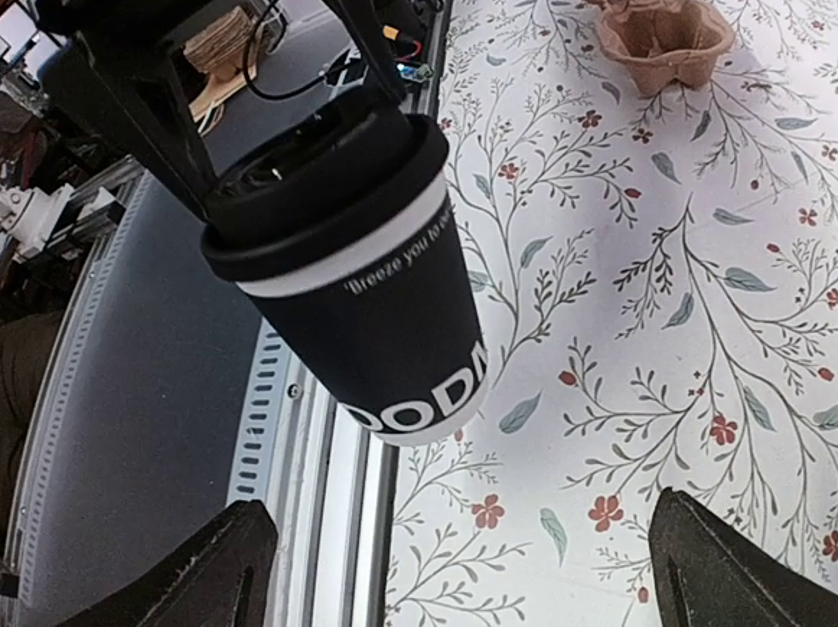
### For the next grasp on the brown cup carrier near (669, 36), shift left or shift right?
Confirmed: right.

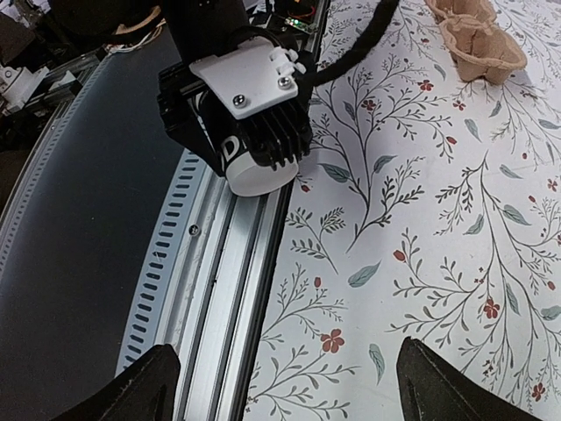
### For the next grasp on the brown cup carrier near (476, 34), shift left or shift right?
Confirmed: right.

